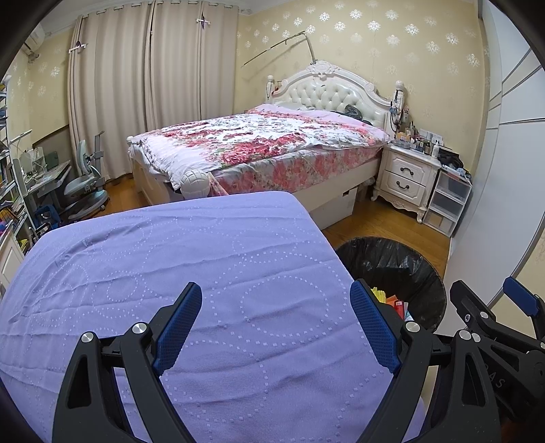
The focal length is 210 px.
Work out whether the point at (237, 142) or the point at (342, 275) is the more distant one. The point at (237, 142).
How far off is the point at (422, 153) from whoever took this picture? Roughly 1.41 m from the viewpoint.
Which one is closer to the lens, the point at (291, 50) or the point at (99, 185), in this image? The point at (99, 185) is the nearer one.
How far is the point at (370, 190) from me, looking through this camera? I'd estimate 1.79 m.
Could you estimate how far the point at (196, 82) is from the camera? Looks like 2.25 m.
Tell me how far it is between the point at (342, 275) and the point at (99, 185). ~2.47 m
